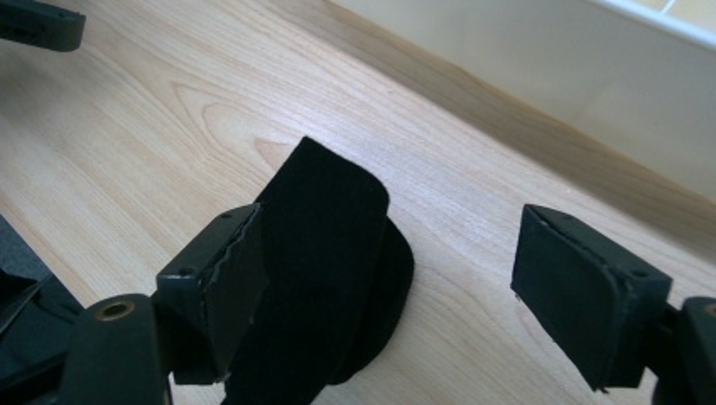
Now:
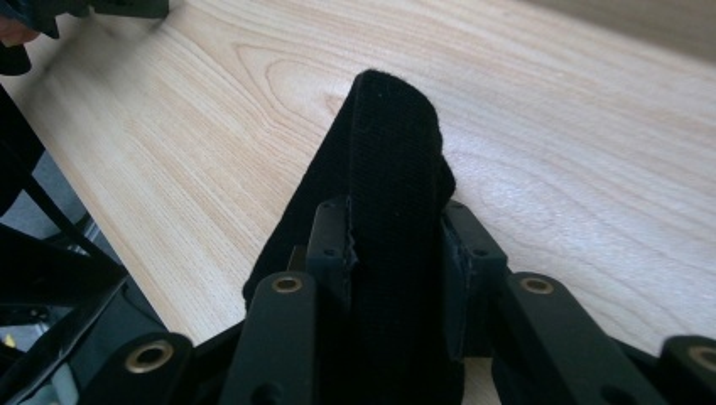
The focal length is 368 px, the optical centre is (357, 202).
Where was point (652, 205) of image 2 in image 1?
[471, 232]
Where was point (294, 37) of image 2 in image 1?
[228, 85]
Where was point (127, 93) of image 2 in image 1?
[57, 114]
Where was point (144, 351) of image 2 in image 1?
on the gripper
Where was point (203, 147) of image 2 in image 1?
[142, 173]
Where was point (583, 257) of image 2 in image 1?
[431, 266]
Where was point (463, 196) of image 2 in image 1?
hidden
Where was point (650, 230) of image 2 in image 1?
[469, 248]
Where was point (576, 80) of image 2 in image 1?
[432, 146]
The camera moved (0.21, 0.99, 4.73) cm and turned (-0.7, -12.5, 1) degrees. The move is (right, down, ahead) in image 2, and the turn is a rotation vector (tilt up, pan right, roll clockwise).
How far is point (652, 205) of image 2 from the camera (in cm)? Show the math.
In image 1: (471, 232)
Lens distortion: small
Corrected for the turn = (471, 232) rotated by (0.7, 12.5, -1) degrees = (567, 227)
Shift in x = 567 - 652 = -85 px
Pixels from centre = 567 - 357 = 210 px
Depth = (focal length * move right - pixels from centre * move ahead) / shift = (368 * 0.21 - 210 * 4.73) / (-85) = (77.28 - 993.3) / (-85) = -916.02 / (-85) = 10.8 cm
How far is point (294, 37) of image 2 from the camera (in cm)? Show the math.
In image 1: (228, 85)
Lens distortion: small
Corrected for the turn = (228, 85) rotated by (0.7, 12.5, -1) degrees = (311, 88)
Shift in y = 88 - 37 = 51 px
Pixels from centre = 88 - 202 = -114 px
Depth = (focal length * move down - pixels from centre * move ahead) / shift = (368 * 0.99 - (-114) * 4.73) / 51 = (364.32 - (-539.22)) / 51 = 903.54 / 51 = 17.7 cm
